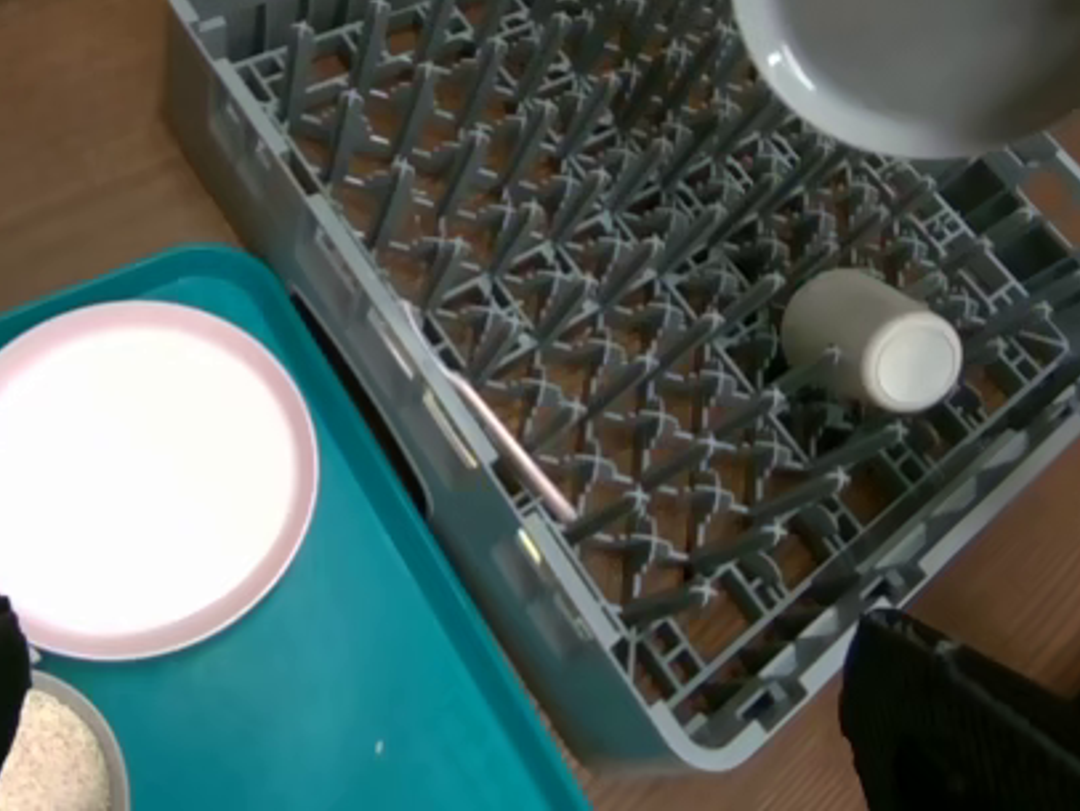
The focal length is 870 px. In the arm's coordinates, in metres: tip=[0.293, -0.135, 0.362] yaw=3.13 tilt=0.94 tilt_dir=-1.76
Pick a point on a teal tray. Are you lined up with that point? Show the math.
Teal tray: pixel (347, 703)
Where the gripper would land if lowered straight down: (253, 735)
Gap right in the image: about 0.044 m
Gap up in the image: about 0.016 m
Image right, in the arm's axes = (cos(yaw), sin(yaw)) = (cos(3.13), sin(3.13)) = (-1.000, 0.012)
Image up, in the arm's axes = (-sin(yaw), cos(yaw)) = (-0.012, -1.000)
Move = gap right * image right + gap up * image up = 0.044 * (-1.000, 0.012) + 0.016 * (-0.012, -1.000) = (-0.044, -0.015) m
New position = tip + move = (0.293, -0.135) + (-0.044, -0.015) = (0.249, -0.150) m
Length of the move = sqrt((-0.044)^2 + (-0.015)^2) = 0.046 m
Lined up (within 0.02 m)? 0.046 >= 0.02, so no
